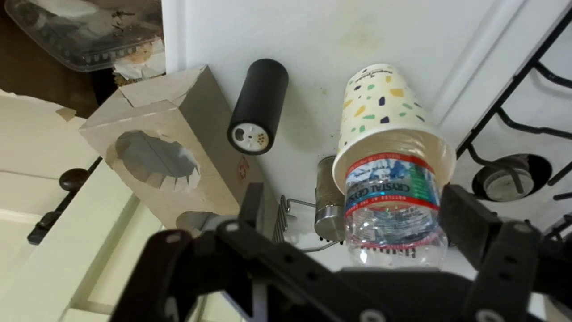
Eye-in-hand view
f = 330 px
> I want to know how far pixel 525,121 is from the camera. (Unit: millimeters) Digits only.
388
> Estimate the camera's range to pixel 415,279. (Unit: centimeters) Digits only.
9.3
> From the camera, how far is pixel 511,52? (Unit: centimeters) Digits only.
32.5
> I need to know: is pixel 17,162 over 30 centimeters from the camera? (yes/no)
yes
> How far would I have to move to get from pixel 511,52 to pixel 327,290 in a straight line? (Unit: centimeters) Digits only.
35.3
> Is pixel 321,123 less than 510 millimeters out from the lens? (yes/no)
yes
